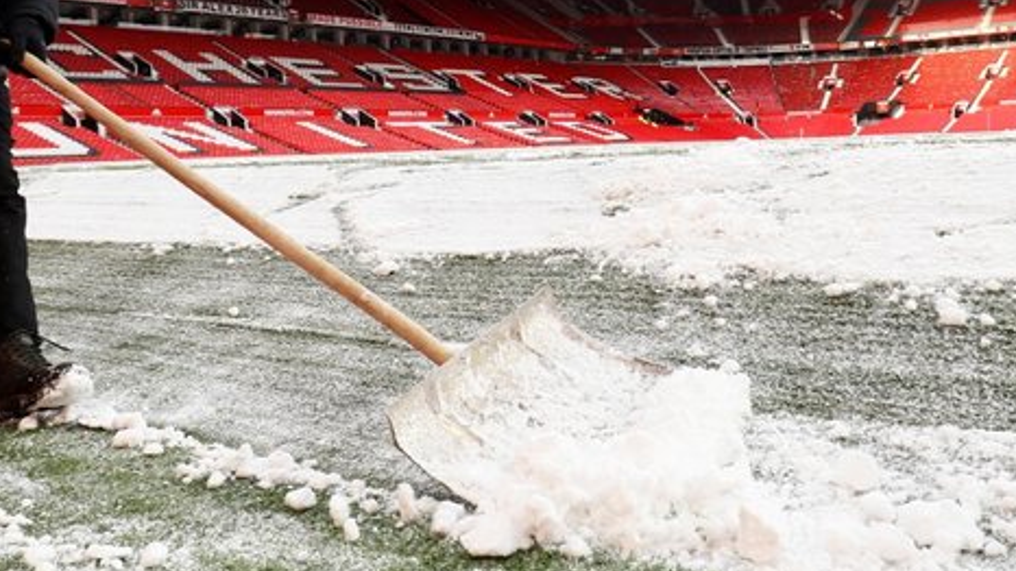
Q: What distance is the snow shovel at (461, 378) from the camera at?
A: roughly 200cm
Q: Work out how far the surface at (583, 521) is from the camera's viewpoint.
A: roughly 164cm
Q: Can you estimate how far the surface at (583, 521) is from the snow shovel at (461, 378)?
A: roughly 46cm
